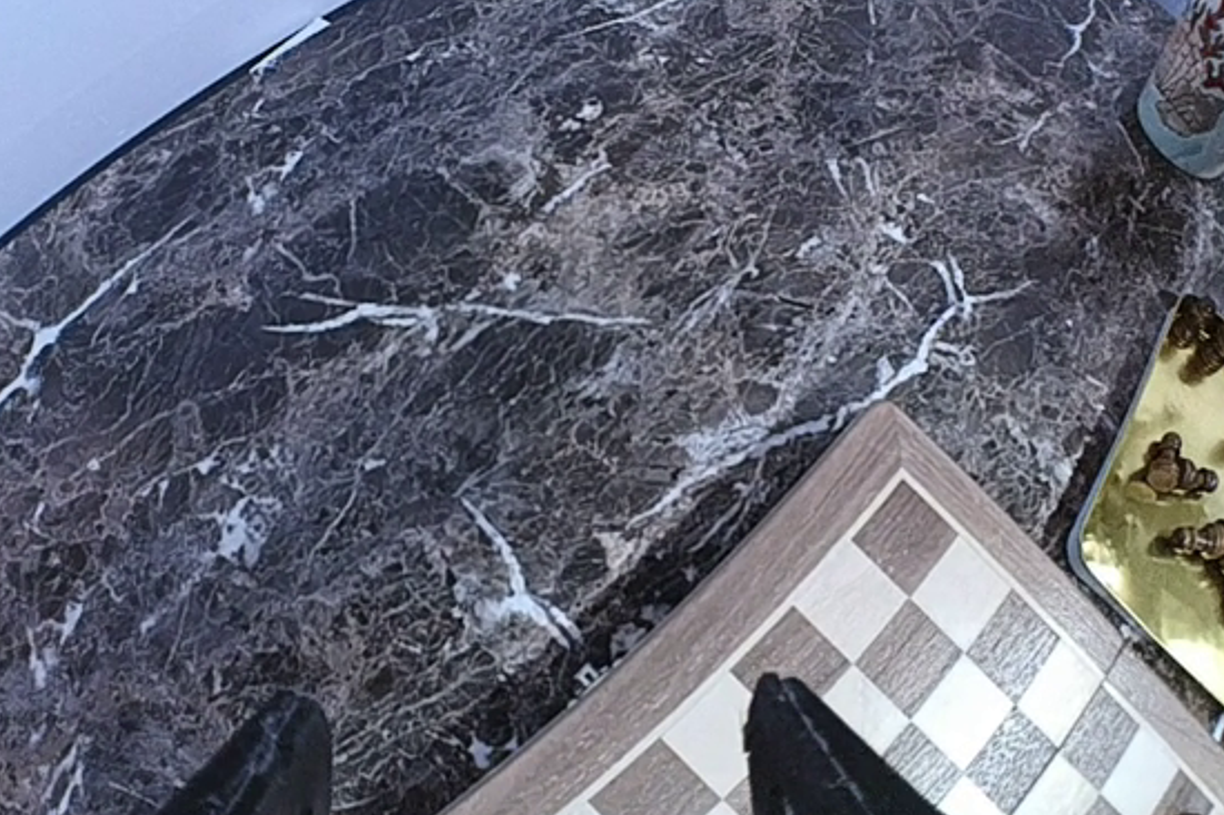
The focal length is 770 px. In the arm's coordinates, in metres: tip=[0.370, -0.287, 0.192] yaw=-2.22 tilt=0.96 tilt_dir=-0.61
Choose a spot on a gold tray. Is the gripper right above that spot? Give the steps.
Gold tray: pixel (1131, 580)
Spot straight below the gripper: (564, 730)
Error right in the picture ≈ 0.243 m
Error up in the picture ≈ 0.027 m
Picture right, in the arm's axes = (cos(yaw), sin(yaw)) = (cos(-2.22), sin(-2.22)) = (-0.605, -0.797)
Picture up, in the arm's axes = (-sin(yaw), cos(yaw)) = (0.797, -0.605)
Move = error right × picture right + error up × picture up = 0.243 × (-0.605, -0.797) + 0.027 × (0.797, -0.605) = (-0.125, -0.210) m
Target = tip + move = (0.370, -0.287) + (-0.125, -0.210) = (0.245, -0.497) m
Distance to move = √((-0.125)² + (-0.210)²) = 0.244 m
Lined up (within 0.02 m)? 0.244 ≥ 0.02, so no
